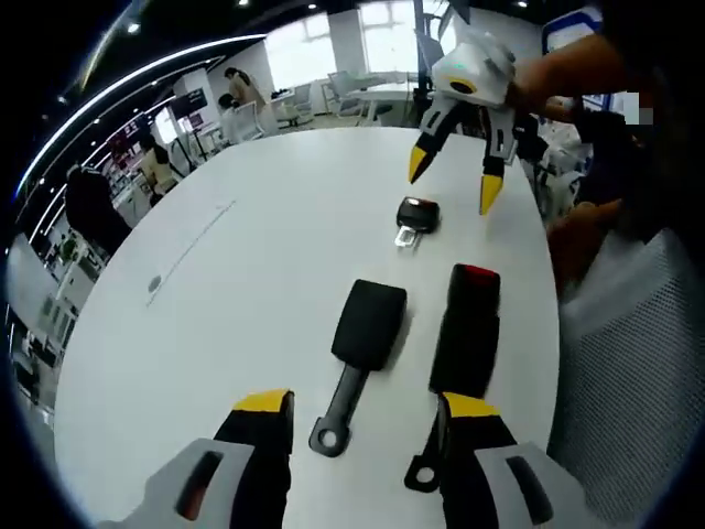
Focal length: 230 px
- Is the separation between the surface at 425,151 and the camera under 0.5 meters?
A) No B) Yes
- B) Yes
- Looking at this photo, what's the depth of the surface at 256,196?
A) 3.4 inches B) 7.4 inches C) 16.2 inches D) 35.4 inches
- C) 16.2 inches
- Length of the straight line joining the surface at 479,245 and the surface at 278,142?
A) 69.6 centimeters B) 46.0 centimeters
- A) 69.6 centimeters
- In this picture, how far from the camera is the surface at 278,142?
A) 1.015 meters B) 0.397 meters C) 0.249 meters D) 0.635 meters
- D) 0.635 meters
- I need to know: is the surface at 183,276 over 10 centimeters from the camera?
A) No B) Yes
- B) Yes
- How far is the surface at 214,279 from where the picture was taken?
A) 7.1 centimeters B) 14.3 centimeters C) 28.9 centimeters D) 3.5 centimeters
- C) 28.9 centimeters
